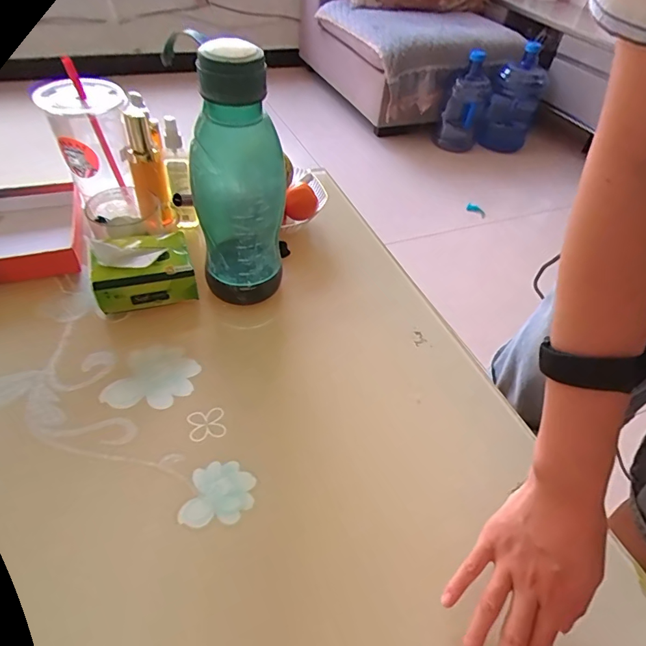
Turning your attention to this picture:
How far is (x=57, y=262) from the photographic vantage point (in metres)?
0.564

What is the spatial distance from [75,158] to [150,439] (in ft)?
1.233

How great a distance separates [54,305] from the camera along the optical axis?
54.7 cm

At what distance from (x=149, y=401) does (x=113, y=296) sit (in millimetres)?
138

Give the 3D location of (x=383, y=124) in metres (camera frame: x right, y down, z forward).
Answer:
(0.249, -0.824, 1.838)

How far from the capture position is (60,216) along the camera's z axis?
27.26 inches

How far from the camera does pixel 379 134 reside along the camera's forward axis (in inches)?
73.76

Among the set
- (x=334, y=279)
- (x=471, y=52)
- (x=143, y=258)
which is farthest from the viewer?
(x=471, y=52)

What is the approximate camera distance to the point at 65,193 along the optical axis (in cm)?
65.9

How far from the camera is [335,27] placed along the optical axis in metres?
1.858

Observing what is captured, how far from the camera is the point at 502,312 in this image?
136.9 cm

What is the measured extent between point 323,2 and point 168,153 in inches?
69.36

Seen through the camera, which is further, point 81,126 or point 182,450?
point 81,126

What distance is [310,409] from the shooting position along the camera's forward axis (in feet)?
2.243

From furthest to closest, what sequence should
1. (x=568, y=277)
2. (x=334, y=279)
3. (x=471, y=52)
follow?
(x=471, y=52)
(x=334, y=279)
(x=568, y=277)

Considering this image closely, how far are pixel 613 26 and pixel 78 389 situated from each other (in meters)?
0.525

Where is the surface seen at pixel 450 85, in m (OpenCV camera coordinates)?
(0.498, -0.926, 1.727)

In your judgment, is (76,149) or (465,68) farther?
(465,68)

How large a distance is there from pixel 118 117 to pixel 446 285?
109.4 centimetres

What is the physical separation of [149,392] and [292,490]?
279 millimetres

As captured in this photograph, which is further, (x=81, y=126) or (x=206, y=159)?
(x=81, y=126)

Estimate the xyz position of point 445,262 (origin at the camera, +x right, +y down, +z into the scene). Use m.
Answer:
(0.404, -0.200, 1.460)

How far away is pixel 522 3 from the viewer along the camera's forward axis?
1975 millimetres
